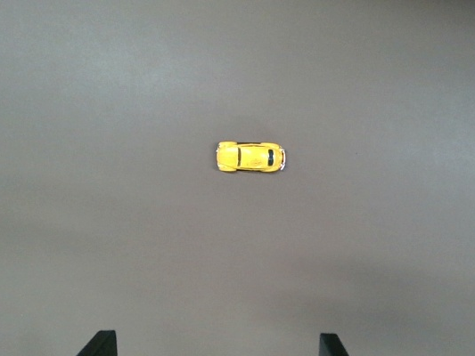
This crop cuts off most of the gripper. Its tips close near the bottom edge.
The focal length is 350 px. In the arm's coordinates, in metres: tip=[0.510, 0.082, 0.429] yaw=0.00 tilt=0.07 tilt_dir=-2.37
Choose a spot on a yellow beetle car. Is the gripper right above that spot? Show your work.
Yellow beetle car: at (234, 156)
Going straight down, the gripper lands at: (247, 208)
Error right in the picture ≈ -0.018 m
Error up in the picture ≈ 0.089 m
Picture right, in the arm's axes = (cos(yaw), sin(yaw)) = (cos(0.00), sin(0.00)) = (1.000, 0.000)
Picture up, in the arm's axes = (-sin(yaw), cos(yaw)) = (0.000, 1.000)
Move = error right × picture right + error up × picture up = -0.018 × (1.000, 0.000) + 0.089 × (0.000, 1.000) = (-0.018, 0.089) m
New position = tip + move = (0.510, 0.082) + (-0.018, 0.089) = (0.492, 0.171) m
Length of the move = √((-0.018)² + 0.089²) = 0.091 m
Lined up (within 0.02 m)? 0.091 ≥ 0.02, so no
